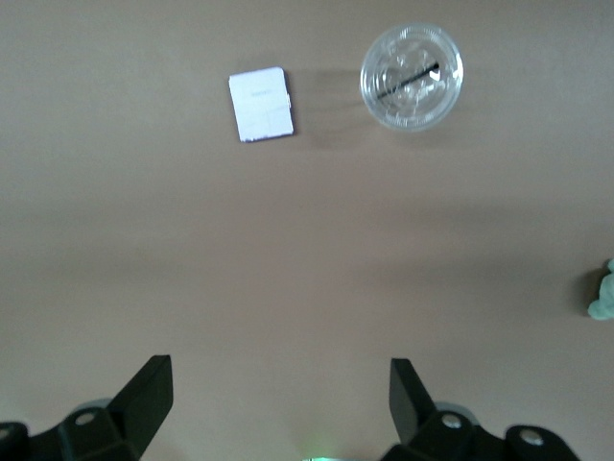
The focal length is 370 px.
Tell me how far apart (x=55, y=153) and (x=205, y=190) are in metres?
0.227

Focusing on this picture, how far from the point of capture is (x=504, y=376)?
1.977ft

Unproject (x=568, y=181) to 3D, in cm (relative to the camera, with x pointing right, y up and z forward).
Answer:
(36.2, 7.1, 51.3)

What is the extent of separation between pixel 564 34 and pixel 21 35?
711mm

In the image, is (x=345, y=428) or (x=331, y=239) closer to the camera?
(x=331, y=239)

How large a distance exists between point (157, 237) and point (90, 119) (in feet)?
0.627

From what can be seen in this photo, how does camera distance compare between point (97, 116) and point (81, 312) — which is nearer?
point (97, 116)

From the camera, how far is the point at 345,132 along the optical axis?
1.681 feet

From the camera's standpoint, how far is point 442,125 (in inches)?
19.77

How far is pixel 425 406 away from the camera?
0.114m

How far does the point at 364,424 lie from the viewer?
0.642 m

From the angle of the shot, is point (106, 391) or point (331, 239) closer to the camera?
point (331, 239)

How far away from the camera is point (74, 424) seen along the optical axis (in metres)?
0.103

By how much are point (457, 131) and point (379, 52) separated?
8.08 inches

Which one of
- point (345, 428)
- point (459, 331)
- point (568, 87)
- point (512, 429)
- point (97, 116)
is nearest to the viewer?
point (512, 429)

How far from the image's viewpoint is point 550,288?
0.558 meters

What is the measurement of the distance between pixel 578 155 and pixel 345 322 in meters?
0.407

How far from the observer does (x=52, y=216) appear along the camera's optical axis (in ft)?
1.852

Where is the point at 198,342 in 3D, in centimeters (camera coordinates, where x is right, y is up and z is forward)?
(-18.4, -18.3, 61.3)

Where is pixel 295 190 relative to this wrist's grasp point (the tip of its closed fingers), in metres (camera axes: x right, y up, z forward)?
(-0.009, 0.119, 0.373)

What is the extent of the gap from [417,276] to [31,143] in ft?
1.976

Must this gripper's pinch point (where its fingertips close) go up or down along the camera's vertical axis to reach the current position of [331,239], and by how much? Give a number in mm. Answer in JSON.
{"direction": "up", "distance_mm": 48}

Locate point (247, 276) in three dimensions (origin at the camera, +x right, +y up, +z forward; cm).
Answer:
(-9.5, -6.8, 57.6)

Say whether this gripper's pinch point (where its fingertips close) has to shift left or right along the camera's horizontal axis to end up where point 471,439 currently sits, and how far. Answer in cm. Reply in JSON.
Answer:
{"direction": "right", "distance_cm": 5.4}

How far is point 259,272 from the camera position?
0.574m

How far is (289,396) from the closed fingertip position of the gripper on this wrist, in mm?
519

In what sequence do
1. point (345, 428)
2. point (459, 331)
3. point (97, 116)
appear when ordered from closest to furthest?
point (97, 116), point (459, 331), point (345, 428)
